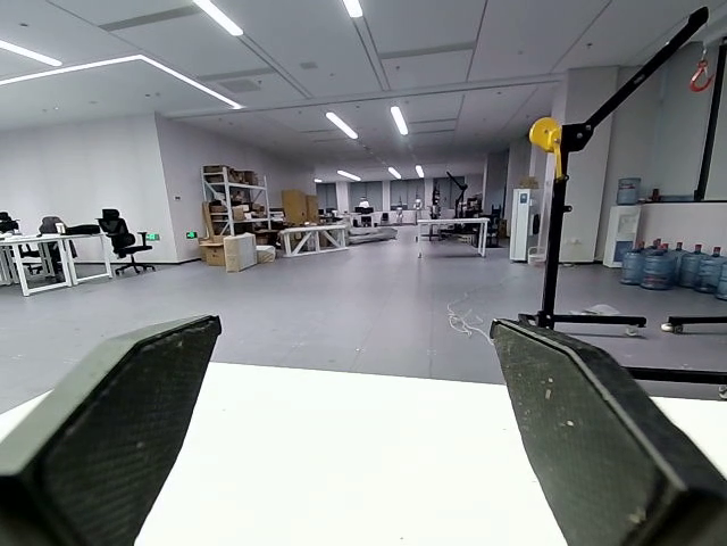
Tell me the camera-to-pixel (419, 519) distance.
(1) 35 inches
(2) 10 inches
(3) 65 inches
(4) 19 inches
2
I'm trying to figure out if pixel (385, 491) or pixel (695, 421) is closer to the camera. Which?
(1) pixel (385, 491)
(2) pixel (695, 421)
1
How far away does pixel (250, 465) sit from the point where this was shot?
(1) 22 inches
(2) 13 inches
2
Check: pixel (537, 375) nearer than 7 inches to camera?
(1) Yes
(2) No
1
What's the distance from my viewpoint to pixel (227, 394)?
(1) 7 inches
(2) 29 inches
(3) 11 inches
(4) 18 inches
4
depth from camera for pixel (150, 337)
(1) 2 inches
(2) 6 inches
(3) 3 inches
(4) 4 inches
3
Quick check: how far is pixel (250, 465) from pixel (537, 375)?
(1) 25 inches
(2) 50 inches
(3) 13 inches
3
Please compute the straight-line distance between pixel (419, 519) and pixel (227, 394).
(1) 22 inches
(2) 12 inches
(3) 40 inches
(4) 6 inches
2
